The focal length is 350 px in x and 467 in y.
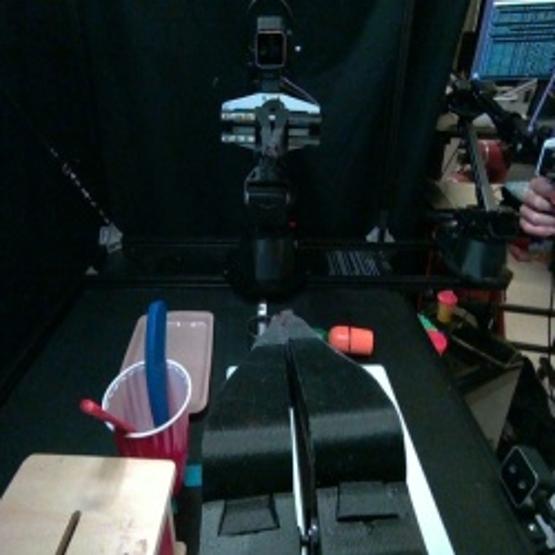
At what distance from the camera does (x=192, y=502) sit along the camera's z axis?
2.74 inches

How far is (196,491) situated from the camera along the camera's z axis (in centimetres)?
6.9

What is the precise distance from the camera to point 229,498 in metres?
0.070

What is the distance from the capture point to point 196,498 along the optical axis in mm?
69

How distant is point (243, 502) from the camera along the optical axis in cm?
7.0

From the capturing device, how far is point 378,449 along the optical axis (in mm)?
71

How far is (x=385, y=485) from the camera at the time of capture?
7.1 cm
